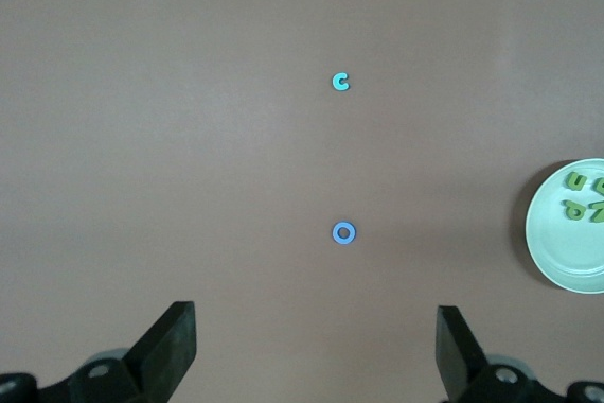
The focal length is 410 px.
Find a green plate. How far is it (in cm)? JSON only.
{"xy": [585, 256], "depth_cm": 61.6}
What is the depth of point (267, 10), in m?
0.593
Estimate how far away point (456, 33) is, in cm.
59.8
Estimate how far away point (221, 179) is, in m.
0.610
